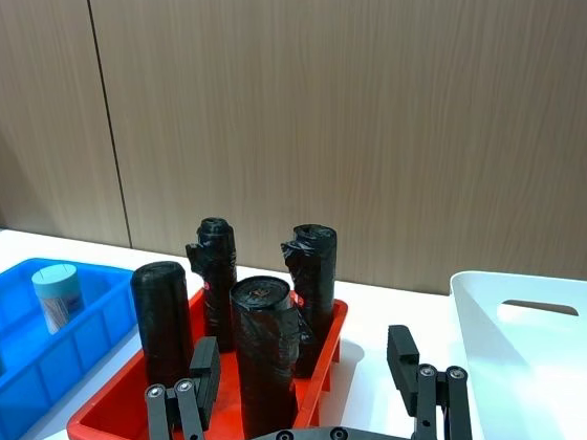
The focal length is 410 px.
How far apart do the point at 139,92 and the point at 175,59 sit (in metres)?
0.09

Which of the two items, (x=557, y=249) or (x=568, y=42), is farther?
(x=557, y=249)

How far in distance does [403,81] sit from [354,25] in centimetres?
9.3

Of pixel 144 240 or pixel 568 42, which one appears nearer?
pixel 568 42

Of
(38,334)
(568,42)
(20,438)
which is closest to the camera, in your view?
(20,438)

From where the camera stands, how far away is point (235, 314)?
1.026ft

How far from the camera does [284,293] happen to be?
0.31 m

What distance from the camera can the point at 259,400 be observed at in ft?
1.10

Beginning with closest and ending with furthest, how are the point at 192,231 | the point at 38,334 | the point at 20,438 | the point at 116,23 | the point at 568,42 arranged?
the point at 20,438 → the point at 568,42 → the point at 38,334 → the point at 116,23 → the point at 192,231

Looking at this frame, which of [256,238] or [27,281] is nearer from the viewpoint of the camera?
[27,281]

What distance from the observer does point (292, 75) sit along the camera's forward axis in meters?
0.56

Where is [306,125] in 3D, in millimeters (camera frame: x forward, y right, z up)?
(582, 19, 134)

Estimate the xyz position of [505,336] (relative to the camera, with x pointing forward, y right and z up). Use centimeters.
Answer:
(45.2, 23.3, -12.9)

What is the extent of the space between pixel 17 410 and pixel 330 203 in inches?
17.23

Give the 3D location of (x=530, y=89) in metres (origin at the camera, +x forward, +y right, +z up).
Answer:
(0.482, 0.281, 0.154)

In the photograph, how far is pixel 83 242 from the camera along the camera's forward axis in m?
0.80

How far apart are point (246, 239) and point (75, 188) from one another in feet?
1.13

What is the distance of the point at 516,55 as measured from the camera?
0.47 m

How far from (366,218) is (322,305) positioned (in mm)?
213

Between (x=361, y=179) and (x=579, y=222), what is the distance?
0.925 ft

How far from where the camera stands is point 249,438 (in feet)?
1.19

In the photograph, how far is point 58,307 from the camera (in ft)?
1.64

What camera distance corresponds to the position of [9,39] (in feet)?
2.23
